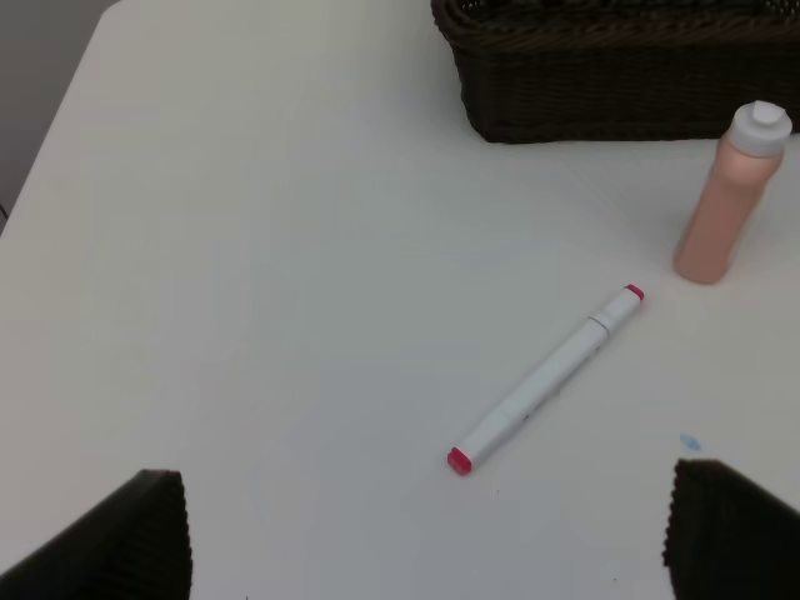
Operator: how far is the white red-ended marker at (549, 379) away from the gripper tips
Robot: Straight-line range from the fingertips to the white red-ended marker at (549, 379): 27.0 cm.
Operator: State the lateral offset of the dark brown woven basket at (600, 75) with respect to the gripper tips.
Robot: In the left-right direction, the dark brown woven basket at (600, 75) is displaced from the claw by 11.2 cm to the right.
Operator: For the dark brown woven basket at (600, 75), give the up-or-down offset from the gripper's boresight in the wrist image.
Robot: Aligning the fingers with the dark brown woven basket at (600, 75), as seen in the wrist camera, takes a vertical move of 2.4 cm up.
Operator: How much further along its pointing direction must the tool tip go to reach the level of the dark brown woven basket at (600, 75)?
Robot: In the pointing direction, the distance still to close between the jaws and the dark brown woven basket at (600, 75) is 36.2 cm.
